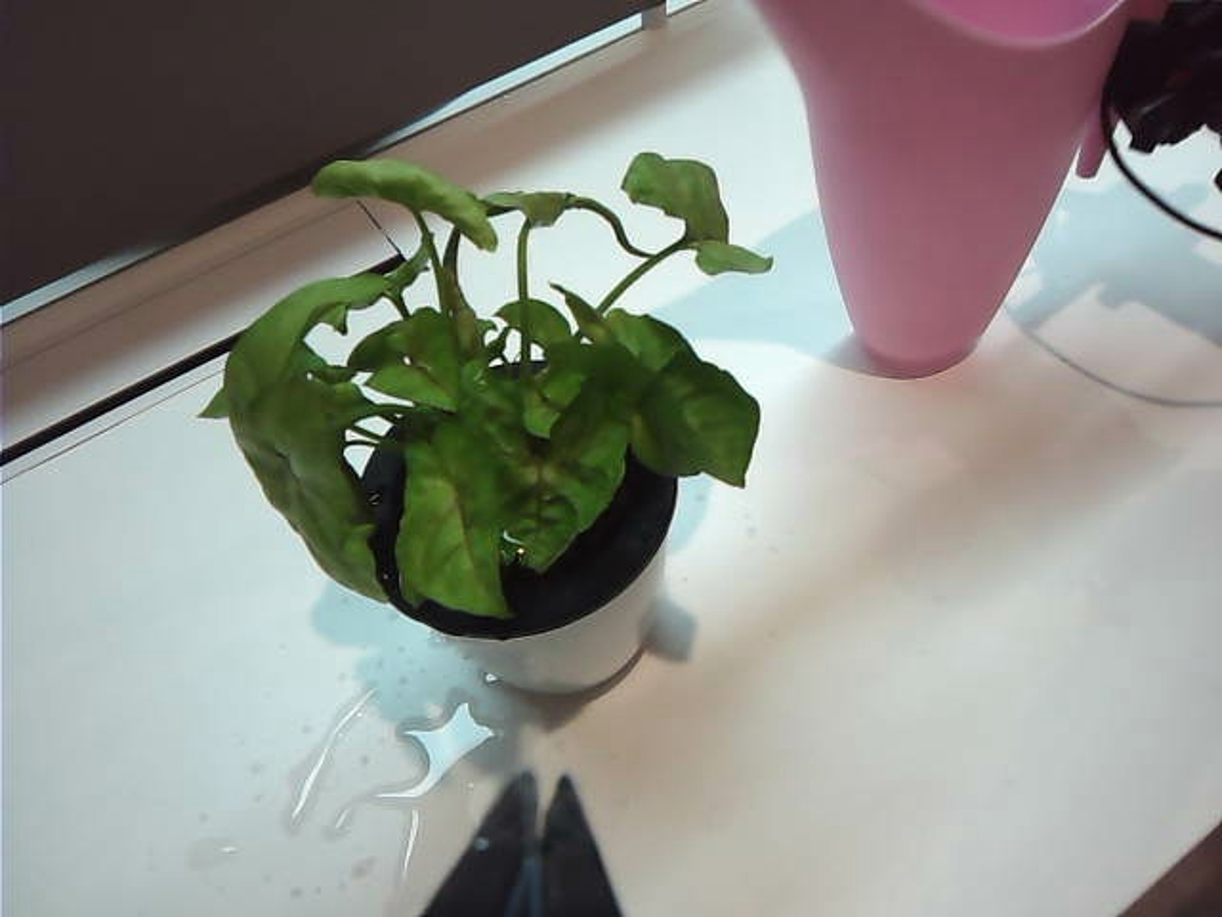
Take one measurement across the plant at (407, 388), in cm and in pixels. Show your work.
Actual span ≈ 15.0 cm
Edge pixels: (218, 394), (733, 380)
Apparent span = √((733 − 218)² + (394 − 380)²) = 515 px
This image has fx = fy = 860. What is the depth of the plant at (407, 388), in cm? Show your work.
Distance from the camera = focal length × actual span ÷ apparent span = 860 × 15.0 ÷ 515 = 25.0 cm
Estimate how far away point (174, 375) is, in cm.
59.8
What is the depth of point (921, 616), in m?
0.439
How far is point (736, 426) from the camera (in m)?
0.275
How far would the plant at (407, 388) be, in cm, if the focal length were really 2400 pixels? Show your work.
Distance from the camera = focal length × actual span ÷ apparent span = 2400 × 15.0 ÷ 515 = 69.9 cm
